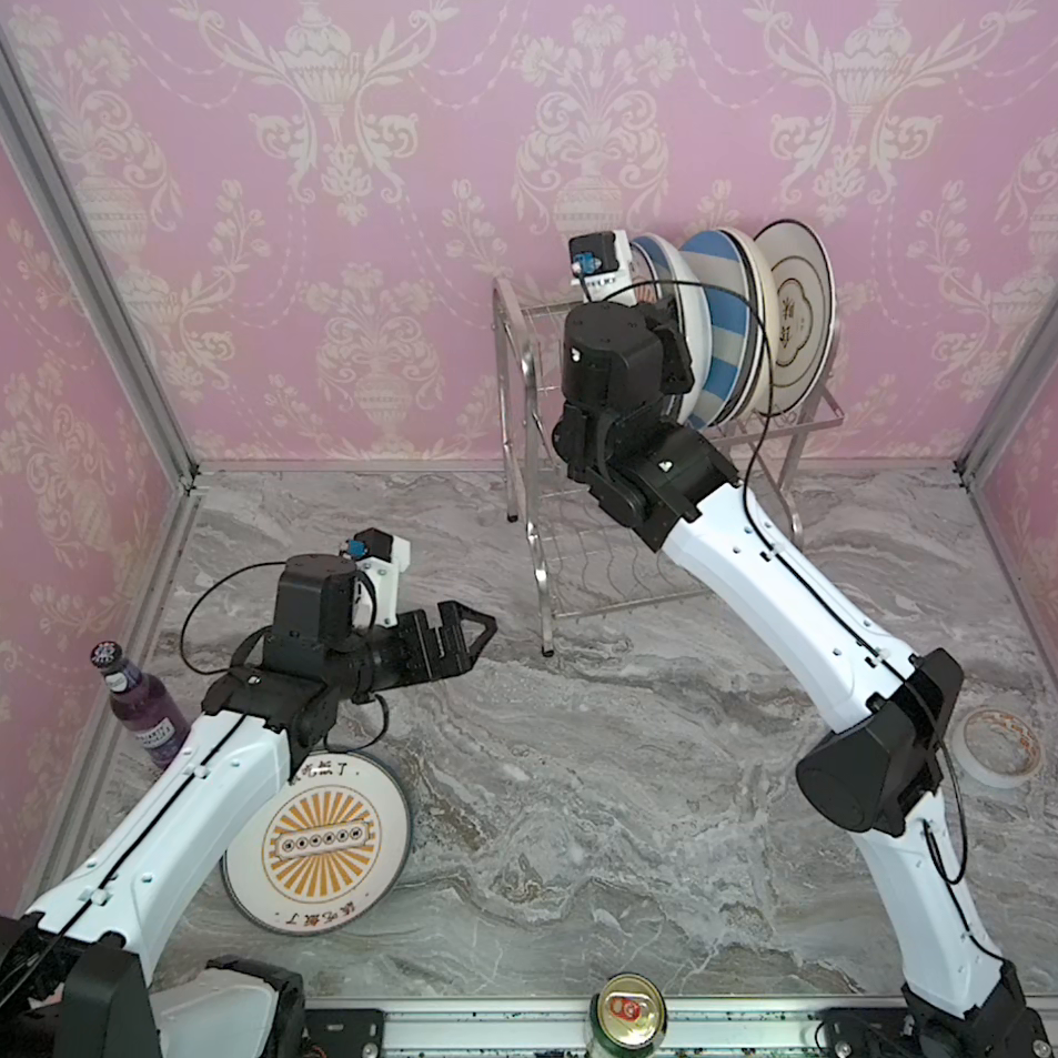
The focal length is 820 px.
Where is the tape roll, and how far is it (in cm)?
(996, 746), 95.2 cm
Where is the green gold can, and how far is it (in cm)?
(628, 1020), 67.7 cm
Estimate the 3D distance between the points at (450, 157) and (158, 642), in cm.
69.2
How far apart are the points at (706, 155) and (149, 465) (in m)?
0.862
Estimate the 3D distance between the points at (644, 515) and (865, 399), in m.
0.740
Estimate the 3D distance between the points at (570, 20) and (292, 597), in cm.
62.6
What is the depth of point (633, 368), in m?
0.555
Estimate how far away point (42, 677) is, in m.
0.935
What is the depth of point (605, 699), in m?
0.990
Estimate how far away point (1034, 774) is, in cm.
91.5
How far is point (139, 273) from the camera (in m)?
1.028
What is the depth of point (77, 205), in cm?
95.4
